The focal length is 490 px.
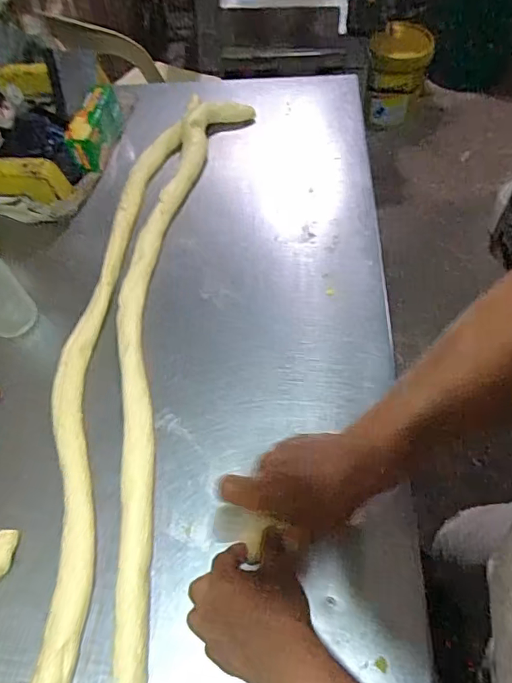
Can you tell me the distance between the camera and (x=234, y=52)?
1952 mm

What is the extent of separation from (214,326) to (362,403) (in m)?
0.223

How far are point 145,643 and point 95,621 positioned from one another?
5.9 cm

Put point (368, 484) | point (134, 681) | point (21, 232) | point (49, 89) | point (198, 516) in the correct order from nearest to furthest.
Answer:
point (368, 484)
point (134, 681)
point (198, 516)
point (21, 232)
point (49, 89)

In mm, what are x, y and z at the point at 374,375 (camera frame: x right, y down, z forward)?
(149, 43, 613)

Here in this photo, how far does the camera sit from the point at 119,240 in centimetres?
76.5

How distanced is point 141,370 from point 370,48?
1.877m

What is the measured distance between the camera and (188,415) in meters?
0.592

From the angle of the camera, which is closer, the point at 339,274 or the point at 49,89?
the point at 339,274

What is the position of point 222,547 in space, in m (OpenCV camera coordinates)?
(-0.034, 0.214, 0.506)

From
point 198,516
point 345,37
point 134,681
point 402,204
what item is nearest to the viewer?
point 134,681

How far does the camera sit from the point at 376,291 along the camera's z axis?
0.691 m

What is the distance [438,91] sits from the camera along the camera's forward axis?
217.1 cm

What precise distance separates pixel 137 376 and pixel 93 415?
0.240 ft

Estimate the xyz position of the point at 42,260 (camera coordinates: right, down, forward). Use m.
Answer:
(-0.327, -0.124, 0.751)

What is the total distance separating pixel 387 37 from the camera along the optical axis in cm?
197.6

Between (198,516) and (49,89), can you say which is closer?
(198,516)

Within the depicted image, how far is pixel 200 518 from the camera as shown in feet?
1.743

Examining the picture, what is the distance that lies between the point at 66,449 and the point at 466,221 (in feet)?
6.045

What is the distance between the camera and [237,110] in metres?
0.922

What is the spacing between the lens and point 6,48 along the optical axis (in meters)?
1.140

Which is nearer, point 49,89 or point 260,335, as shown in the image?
point 260,335
